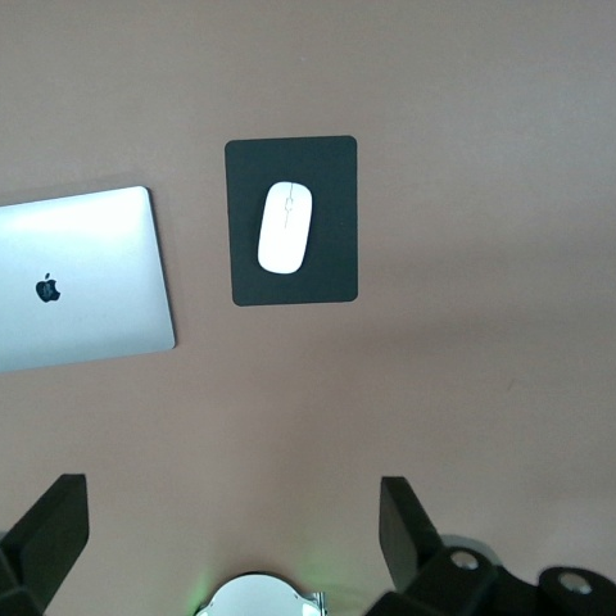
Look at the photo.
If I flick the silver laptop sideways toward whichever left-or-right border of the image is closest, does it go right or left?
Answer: left
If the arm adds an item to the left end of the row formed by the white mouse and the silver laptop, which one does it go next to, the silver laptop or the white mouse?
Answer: the silver laptop
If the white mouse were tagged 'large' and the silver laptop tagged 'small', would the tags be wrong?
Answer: yes
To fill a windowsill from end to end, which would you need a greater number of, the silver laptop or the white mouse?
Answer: the white mouse
